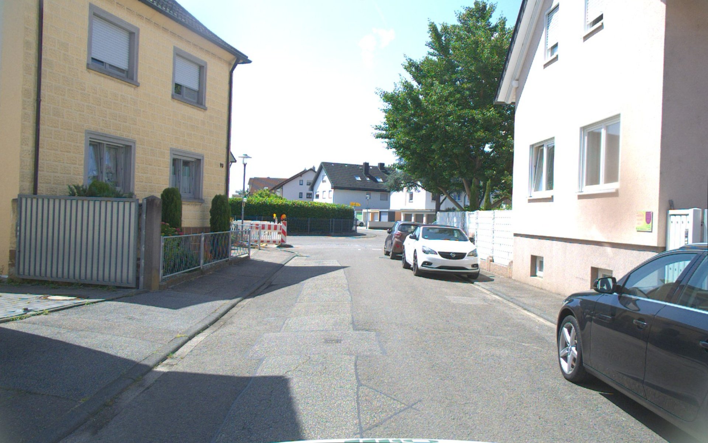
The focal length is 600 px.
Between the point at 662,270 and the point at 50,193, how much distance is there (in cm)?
1245

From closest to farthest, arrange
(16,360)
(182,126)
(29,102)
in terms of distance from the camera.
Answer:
(16,360) → (29,102) → (182,126)

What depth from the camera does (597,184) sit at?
41.1ft

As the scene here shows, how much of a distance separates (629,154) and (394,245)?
13609 millimetres

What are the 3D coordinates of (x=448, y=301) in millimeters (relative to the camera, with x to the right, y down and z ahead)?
(1747, 1555, 11714)

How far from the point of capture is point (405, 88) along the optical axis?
24970 mm

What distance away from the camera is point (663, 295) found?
476cm

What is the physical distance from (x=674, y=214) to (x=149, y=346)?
8.01 metres

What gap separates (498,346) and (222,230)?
13158mm

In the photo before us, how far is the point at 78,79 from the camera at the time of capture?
543 inches

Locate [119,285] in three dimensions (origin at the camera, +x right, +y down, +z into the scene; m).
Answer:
(-4.60, 1.23, 11.39)

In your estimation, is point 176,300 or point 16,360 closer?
point 16,360

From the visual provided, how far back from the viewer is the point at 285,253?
2497 cm

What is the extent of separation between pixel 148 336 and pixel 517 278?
1168cm

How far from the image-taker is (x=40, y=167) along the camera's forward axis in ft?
41.7

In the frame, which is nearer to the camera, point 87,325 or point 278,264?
point 87,325

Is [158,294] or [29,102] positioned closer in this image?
[158,294]

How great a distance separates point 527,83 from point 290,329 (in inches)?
429

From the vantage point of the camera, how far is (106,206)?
1144 cm

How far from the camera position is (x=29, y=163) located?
41.1ft

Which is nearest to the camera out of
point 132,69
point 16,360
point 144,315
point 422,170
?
point 16,360

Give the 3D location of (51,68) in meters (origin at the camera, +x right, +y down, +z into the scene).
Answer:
(-6.76, -3.12, 13.06)

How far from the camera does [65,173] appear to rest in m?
13.5
